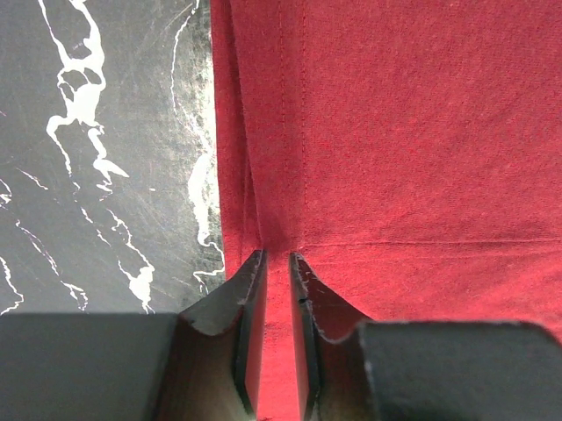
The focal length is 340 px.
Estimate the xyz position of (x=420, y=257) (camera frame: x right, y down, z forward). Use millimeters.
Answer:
(65, 20, 160)

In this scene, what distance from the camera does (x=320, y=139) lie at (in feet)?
0.41

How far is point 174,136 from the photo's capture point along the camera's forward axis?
5.15 inches

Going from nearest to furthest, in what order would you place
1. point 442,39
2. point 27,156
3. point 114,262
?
point 442,39 → point 27,156 → point 114,262

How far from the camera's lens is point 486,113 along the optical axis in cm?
12.0

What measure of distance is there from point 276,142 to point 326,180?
2.5 centimetres

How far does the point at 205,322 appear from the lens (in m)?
0.07

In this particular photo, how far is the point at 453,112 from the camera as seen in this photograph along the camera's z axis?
0.12 m

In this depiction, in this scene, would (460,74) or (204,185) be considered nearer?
(460,74)

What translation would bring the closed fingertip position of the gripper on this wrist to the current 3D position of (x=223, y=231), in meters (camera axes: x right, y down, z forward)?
(-0.024, -0.011, 0.004)

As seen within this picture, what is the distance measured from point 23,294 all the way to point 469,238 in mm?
232

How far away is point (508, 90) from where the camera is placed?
11.5 cm

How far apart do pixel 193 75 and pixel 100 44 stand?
1.22 inches

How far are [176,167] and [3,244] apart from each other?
10.1cm

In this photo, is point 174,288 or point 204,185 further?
point 174,288

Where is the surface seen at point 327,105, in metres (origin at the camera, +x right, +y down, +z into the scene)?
(0.015, -0.037, 0.117)

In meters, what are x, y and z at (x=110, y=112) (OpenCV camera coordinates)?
(-0.063, -0.037, 0.125)

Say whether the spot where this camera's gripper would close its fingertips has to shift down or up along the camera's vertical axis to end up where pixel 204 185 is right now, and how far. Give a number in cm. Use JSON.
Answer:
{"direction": "up", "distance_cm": 3.1}

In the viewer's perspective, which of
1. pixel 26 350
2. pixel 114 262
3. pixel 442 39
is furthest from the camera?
pixel 114 262

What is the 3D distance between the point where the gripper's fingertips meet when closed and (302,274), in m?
0.04

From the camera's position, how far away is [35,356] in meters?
0.03

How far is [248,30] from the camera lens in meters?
0.10

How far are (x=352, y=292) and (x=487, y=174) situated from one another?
3.21 inches

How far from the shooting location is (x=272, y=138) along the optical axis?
12.4 cm

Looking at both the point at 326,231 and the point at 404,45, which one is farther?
the point at 326,231

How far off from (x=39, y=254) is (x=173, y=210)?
77mm

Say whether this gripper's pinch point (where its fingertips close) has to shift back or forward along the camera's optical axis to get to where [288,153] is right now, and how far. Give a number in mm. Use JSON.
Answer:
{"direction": "back", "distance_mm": 22}
